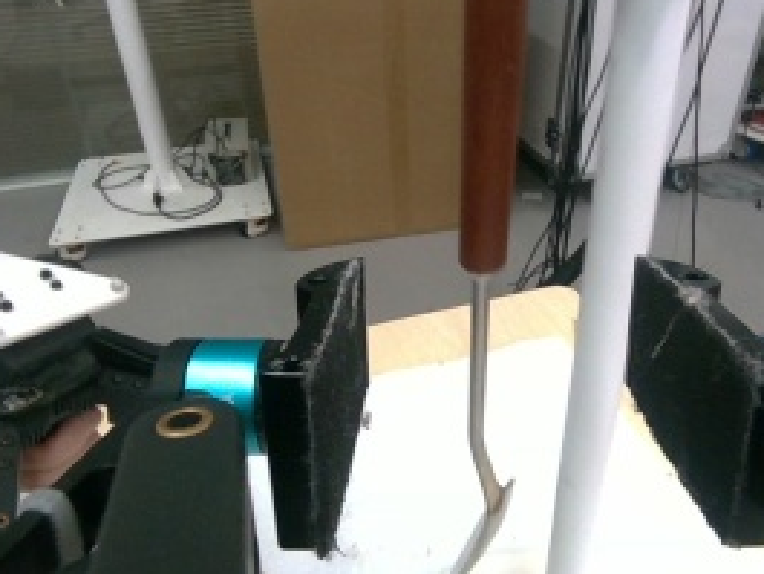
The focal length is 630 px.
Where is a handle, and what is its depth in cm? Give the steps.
Location: (500, 128)
Edge pixels: (466, 107), (518, 110)
Apparent size = sqrt((518 - 466)**2 + (110 - 107)**2) = 52 px
Real size ~ 1.5 cm
Distance = focal length * real size / apparent size = 630 * 1.5 / 52 = 18.2 cm
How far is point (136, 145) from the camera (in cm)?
247.1
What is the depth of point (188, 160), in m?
2.334
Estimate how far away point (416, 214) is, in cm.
209.5
